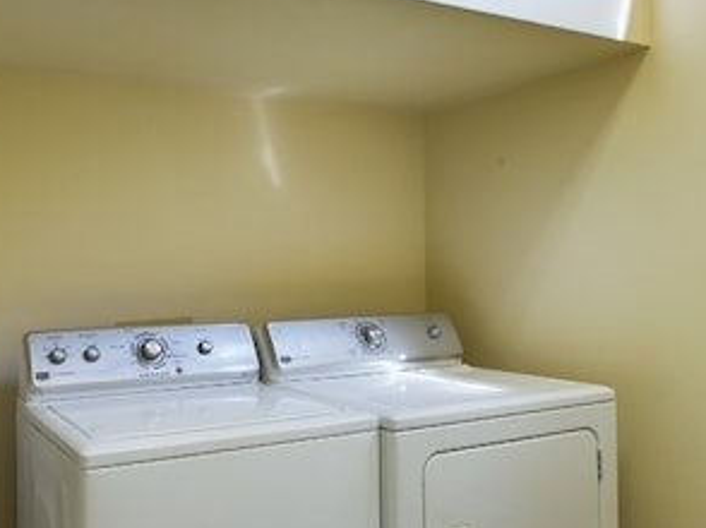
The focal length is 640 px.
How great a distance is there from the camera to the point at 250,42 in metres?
1.65

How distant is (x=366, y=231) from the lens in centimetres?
251

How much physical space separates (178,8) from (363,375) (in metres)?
1.20

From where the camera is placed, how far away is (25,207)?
1.72m

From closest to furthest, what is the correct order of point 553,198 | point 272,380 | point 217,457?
point 217,457, point 272,380, point 553,198

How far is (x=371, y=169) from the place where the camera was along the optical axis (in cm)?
253

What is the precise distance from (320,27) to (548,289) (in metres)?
1.15

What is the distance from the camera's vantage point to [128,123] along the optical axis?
75.4 inches

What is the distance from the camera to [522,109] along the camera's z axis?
7.67 feet

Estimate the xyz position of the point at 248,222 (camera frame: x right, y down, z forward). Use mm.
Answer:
(-375, -146, 2182)

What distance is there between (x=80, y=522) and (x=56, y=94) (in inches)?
49.9

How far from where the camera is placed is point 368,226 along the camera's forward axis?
2.52 m

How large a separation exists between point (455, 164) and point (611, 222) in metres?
0.66

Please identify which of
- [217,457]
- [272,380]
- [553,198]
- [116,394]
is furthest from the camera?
[553,198]

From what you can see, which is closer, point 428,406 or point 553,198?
point 428,406

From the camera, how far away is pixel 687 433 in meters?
1.94

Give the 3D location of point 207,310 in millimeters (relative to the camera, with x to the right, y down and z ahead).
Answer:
(-496, 156, 2084)

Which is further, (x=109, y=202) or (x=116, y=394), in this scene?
(x=109, y=202)

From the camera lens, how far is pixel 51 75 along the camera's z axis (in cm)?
178

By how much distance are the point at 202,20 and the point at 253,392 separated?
967mm

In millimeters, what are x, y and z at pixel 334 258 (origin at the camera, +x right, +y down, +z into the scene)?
(-91, -23, 2414)

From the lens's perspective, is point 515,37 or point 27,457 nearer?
point 27,457

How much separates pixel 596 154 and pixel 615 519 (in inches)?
40.2
